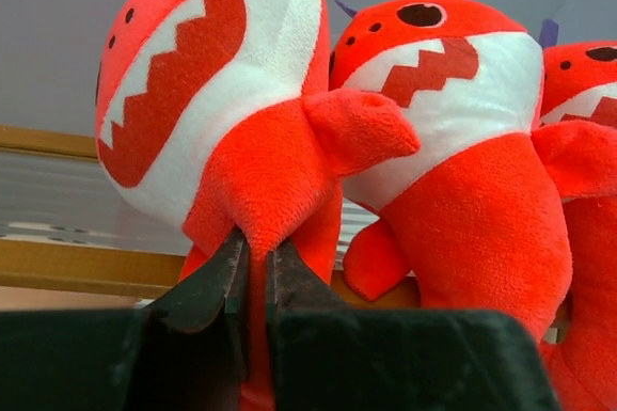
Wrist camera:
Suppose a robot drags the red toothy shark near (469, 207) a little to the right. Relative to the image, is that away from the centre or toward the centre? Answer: Away from the centre
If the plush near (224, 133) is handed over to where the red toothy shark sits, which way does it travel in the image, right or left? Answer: Right
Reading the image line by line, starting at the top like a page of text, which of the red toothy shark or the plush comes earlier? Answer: The plush
